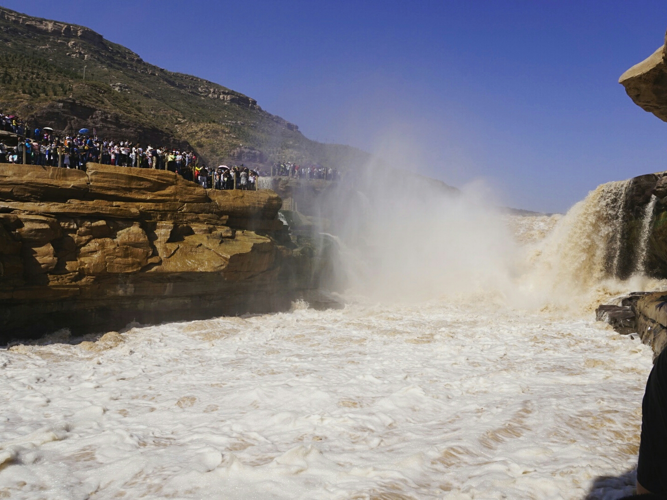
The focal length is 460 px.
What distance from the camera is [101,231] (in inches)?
415

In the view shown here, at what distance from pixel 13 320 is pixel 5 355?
1315 mm

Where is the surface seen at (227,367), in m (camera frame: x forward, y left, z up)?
(8.15, 1.88, -2.08)

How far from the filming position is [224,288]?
40.5 feet

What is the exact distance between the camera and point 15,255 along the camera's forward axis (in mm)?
9232

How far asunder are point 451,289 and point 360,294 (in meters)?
3.30

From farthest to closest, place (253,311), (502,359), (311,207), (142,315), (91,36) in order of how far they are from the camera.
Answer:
(91,36), (311,207), (253,311), (142,315), (502,359)

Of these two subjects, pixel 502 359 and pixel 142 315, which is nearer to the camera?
pixel 502 359

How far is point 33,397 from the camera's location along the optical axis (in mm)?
6554

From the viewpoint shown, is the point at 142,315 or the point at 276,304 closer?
the point at 142,315

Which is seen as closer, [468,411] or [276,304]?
[468,411]

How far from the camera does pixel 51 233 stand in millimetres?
9785

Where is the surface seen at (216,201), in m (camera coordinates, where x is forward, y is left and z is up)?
(12.72, 3.24, 1.35)

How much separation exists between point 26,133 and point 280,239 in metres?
10.5

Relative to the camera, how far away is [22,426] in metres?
5.46

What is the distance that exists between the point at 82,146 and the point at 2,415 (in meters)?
9.81

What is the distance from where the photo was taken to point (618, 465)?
3.40m

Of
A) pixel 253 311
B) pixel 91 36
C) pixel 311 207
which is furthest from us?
pixel 91 36

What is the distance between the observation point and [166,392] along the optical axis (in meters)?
6.78

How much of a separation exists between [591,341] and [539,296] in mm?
6009

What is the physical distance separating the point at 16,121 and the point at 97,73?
36157 millimetres

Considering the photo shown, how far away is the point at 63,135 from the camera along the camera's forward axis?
21573 millimetres

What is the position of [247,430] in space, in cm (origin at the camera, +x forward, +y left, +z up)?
(498, 94, -196)
